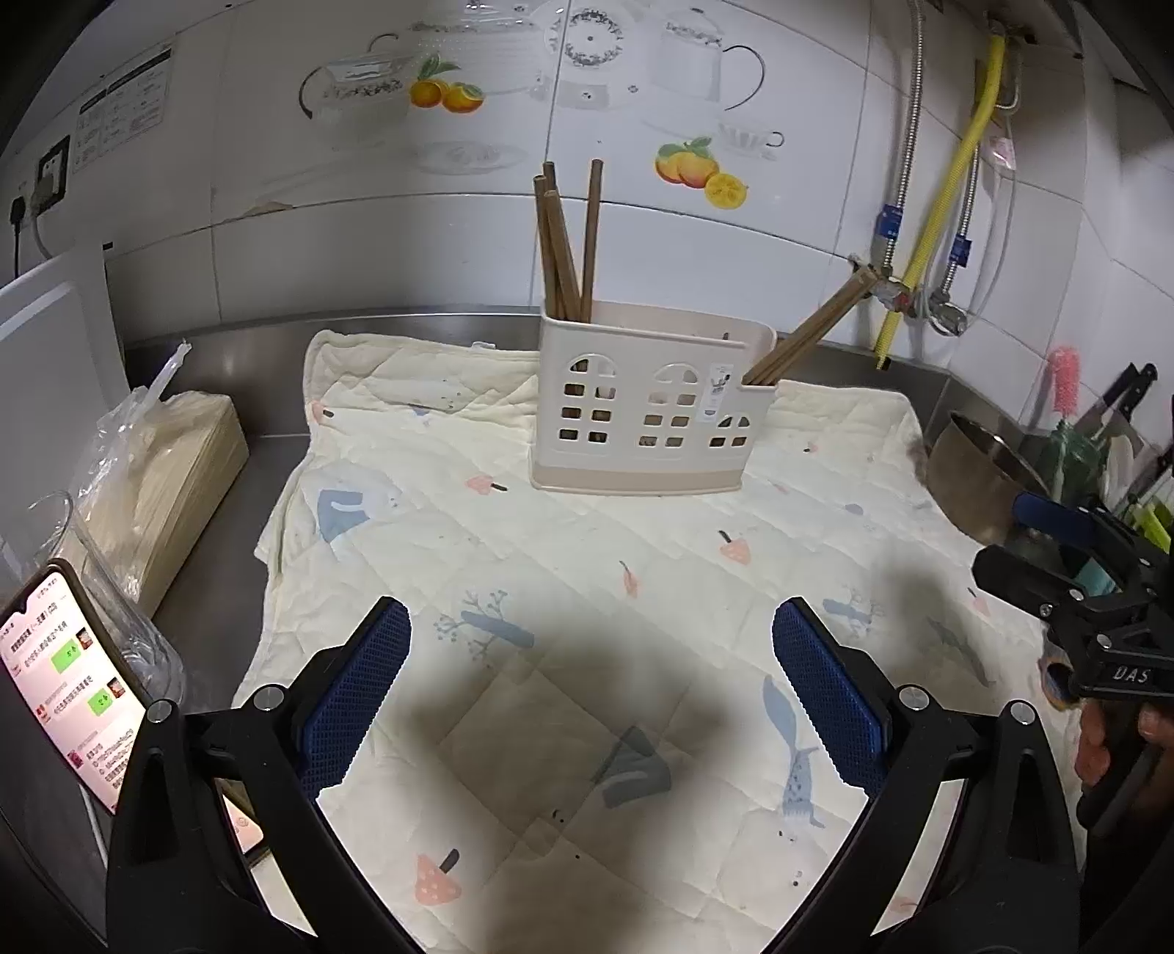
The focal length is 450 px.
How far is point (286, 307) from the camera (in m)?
0.33
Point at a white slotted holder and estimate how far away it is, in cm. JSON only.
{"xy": [629, 412], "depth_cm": 31.3}
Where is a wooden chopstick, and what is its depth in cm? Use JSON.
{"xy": [564, 260], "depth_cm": 23.6}
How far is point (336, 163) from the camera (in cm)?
26.3
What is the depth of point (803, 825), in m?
0.16
